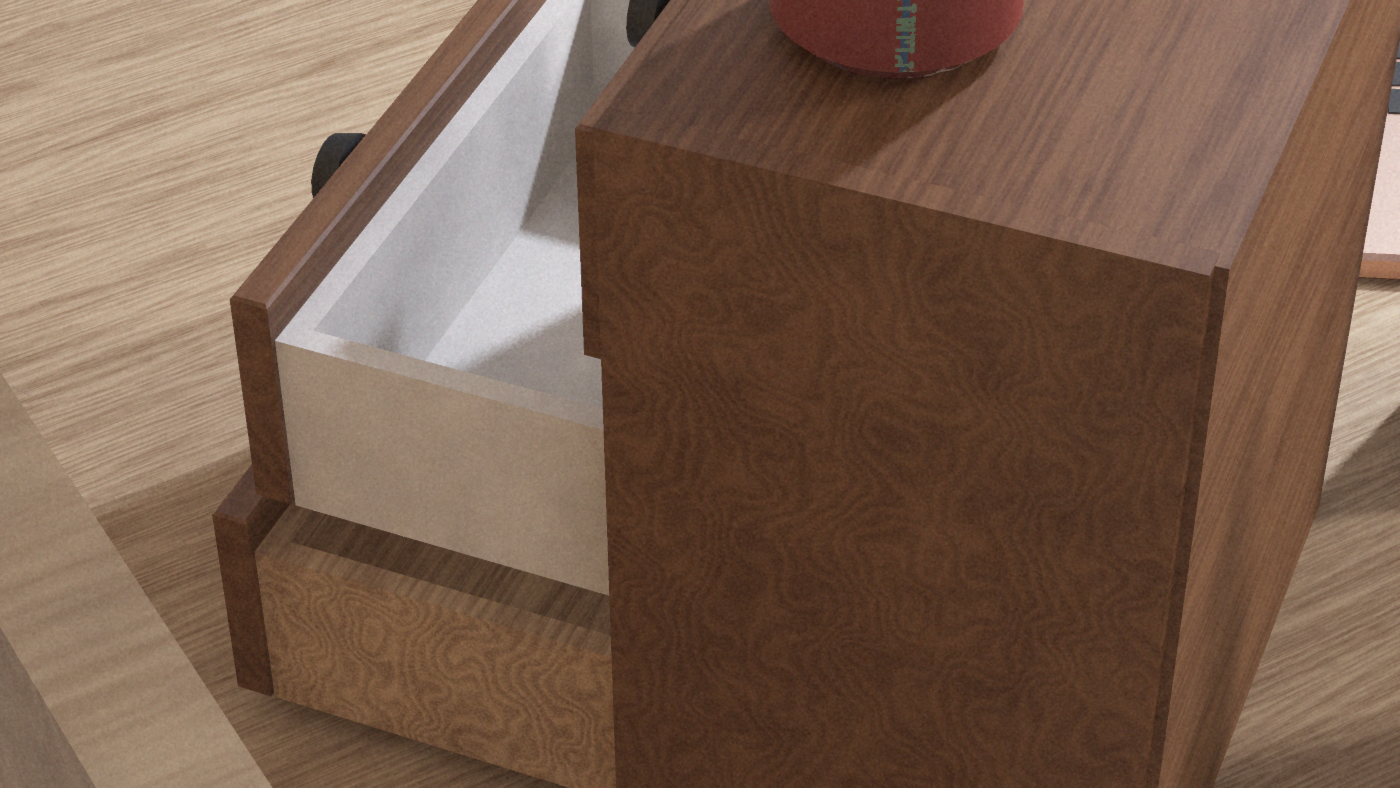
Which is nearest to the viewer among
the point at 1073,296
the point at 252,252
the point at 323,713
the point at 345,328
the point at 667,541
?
the point at 1073,296

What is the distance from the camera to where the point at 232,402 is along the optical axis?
1.100 metres

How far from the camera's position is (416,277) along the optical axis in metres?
0.937

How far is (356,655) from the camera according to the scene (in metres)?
0.948

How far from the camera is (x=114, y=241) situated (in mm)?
1171

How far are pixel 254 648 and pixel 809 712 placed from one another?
0.657 feet

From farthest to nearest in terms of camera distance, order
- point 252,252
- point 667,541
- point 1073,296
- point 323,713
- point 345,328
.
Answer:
1. point 252,252
2. point 323,713
3. point 345,328
4. point 667,541
5. point 1073,296

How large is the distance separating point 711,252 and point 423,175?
0.190m

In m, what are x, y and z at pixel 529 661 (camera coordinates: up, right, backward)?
(-0.080, -0.051, -0.918)

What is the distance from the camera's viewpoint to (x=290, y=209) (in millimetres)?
1185

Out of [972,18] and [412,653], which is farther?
[412,653]

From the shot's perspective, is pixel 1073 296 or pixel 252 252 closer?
pixel 1073 296

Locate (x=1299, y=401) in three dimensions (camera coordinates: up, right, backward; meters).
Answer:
(-0.002, 0.179, -0.918)

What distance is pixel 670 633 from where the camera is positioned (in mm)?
860

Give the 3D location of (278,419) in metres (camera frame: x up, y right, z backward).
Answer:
(-0.007, -0.122, -0.890)

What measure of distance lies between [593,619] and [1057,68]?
0.301 metres

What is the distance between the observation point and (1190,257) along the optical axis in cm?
71.5

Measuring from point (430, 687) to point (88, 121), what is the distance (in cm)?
38.4

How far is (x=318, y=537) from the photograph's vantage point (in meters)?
0.959

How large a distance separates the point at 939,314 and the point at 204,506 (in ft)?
1.280

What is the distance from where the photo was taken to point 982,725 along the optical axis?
2.736ft

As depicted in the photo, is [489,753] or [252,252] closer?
[489,753]

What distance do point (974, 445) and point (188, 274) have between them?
46.8 centimetres
